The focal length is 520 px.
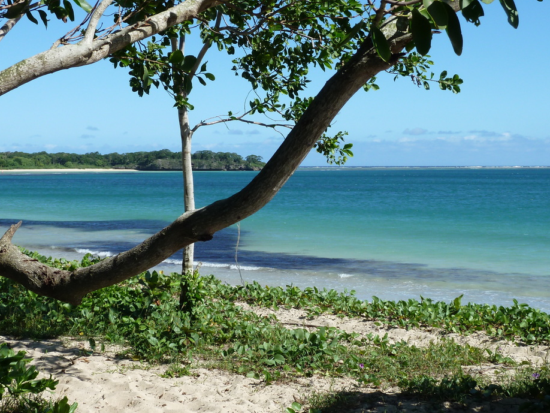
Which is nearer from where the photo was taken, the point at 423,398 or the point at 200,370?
the point at 423,398

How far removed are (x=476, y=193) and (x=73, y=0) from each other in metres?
61.7

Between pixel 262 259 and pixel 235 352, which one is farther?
pixel 262 259

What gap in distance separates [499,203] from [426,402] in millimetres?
44184

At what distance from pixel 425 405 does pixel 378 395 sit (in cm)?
41

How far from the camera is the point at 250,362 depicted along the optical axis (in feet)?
17.2

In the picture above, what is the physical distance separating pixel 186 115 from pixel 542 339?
5.77 meters

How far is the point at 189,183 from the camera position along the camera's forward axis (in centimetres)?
781

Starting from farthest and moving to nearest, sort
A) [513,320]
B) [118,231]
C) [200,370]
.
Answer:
[118,231] > [513,320] > [200,370]

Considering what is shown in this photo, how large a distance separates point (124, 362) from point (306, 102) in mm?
4005

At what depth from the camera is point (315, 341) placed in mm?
5524

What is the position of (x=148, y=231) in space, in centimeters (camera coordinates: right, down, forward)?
(-597, 116, 2472)

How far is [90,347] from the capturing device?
5.48m

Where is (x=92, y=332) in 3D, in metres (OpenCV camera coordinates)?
(-2.07, 1.43, 5.95)

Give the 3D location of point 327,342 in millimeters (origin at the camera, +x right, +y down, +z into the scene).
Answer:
(569, 1476, 5697)

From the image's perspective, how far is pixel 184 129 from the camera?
814 centimetres

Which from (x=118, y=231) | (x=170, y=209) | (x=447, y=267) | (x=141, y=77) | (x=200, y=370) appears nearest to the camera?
(x=141, y=77)

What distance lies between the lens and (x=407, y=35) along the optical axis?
2.20 m

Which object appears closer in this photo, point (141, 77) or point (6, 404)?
point (6, 404)

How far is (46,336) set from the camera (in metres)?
5.83

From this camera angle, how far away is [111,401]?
14.0ft

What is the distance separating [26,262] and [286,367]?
3.06 m

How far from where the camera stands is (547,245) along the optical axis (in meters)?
19.7
